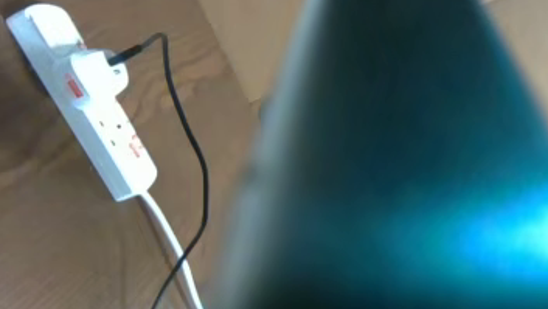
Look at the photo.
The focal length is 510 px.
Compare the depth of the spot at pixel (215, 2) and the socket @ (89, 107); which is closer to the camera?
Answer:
socket @ (89, 107)
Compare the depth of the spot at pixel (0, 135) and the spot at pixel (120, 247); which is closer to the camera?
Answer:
spot at pixel (0, 135)
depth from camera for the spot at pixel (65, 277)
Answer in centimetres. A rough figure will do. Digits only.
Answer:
47
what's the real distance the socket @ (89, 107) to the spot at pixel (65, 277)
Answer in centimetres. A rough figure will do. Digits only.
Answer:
16
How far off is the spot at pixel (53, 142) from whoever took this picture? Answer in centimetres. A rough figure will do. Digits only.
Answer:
52
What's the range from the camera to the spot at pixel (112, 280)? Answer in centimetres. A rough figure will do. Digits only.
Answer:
52
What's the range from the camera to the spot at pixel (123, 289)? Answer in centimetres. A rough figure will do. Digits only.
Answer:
52
